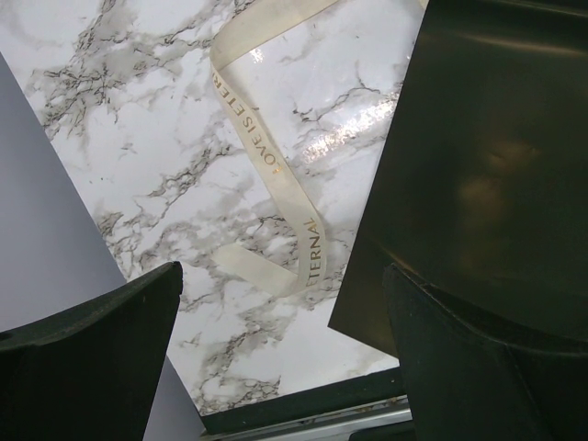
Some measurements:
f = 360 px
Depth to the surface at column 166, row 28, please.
29.4cm.
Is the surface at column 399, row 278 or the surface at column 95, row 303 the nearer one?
The surface at column 95, row 303.
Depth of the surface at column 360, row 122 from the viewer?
26.0cm.
